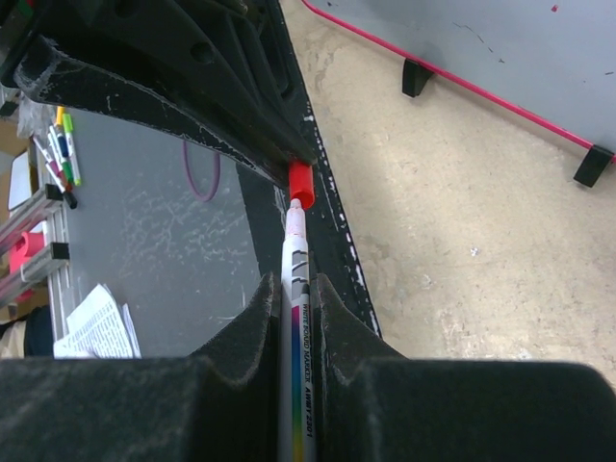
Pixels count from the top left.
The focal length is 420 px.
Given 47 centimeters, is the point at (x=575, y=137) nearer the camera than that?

yes

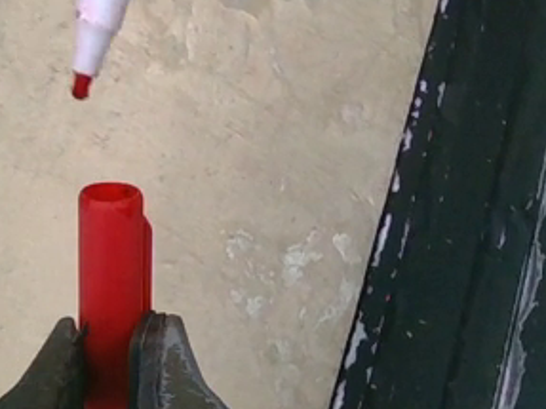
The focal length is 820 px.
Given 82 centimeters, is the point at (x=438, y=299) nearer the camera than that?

yes

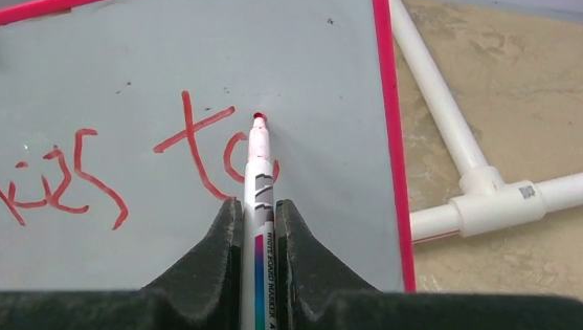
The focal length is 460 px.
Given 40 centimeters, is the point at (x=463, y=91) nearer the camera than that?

no

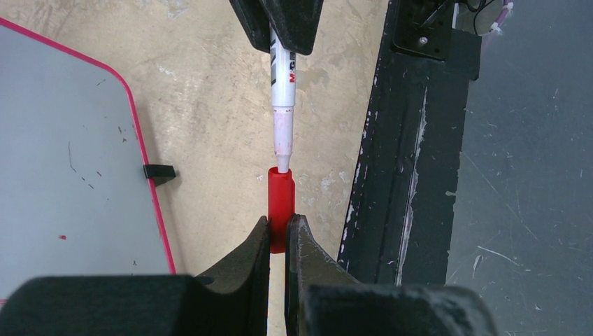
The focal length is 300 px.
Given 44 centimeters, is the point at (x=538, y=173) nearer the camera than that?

yes

